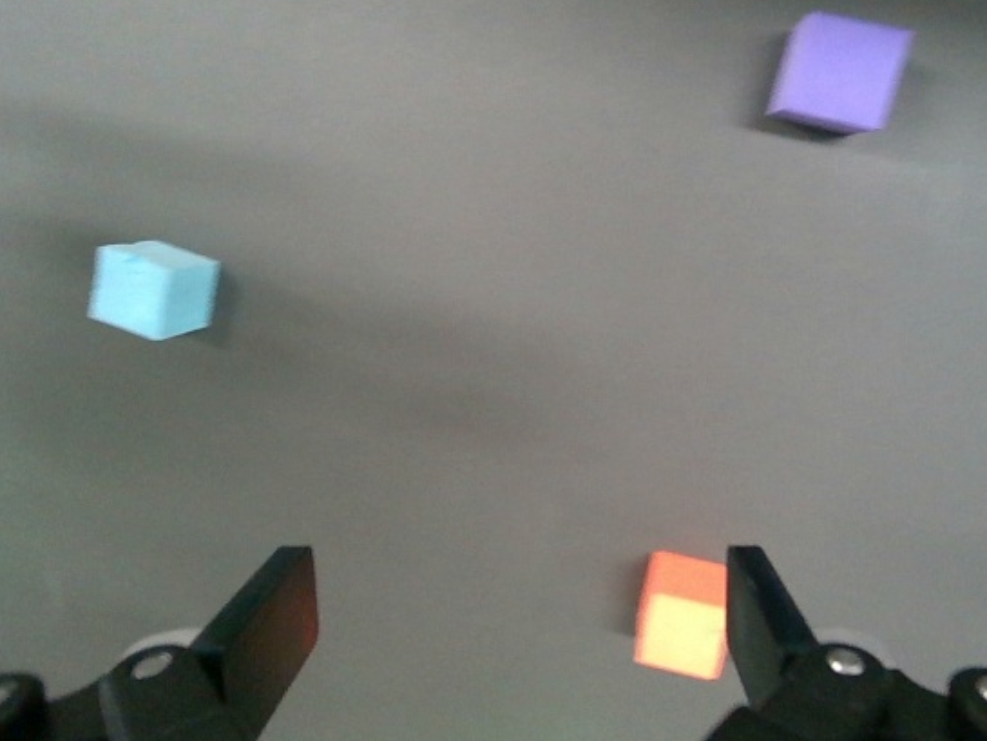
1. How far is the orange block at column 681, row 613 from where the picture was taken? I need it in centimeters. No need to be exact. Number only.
53
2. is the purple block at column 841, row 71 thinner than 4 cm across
no
